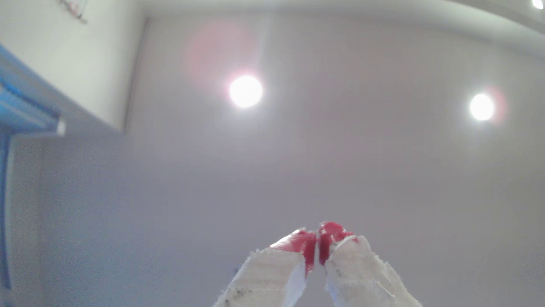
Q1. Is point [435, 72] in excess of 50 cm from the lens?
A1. yes

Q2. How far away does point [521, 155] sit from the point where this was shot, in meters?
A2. 0.847

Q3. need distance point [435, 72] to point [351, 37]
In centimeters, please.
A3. 26.3

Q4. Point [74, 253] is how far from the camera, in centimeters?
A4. 90.4

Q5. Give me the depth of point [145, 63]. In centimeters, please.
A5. 94.3

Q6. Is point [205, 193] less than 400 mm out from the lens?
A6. no

